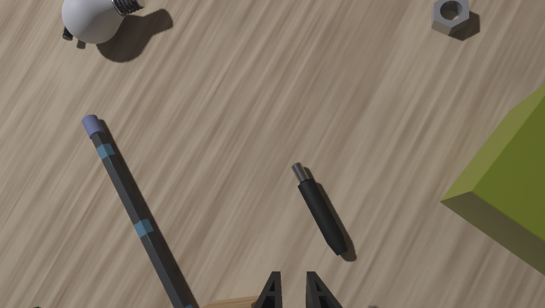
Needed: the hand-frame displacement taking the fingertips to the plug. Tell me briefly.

Approximately 0.6 inches right, 0.7 inches up and 1.3 inches forward.

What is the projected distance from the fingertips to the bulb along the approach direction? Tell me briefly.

3.8 inches.

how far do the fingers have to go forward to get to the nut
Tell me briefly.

Something like 2.5 inches.

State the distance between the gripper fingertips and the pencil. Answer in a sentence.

It's 3.8 inches.

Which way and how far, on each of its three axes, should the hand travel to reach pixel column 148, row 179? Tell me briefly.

Should be 3.1 inches left, 0.8 inches up and 2.7 inches forward.

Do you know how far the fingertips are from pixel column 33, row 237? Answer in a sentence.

I'd put it at 6.5 inches.

